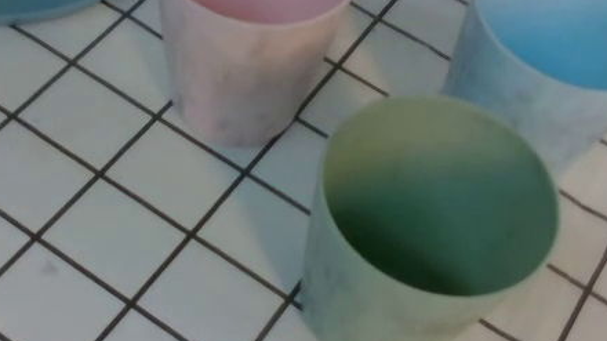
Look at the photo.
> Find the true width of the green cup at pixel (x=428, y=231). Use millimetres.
96mm
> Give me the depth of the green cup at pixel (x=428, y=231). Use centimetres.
32.2cm
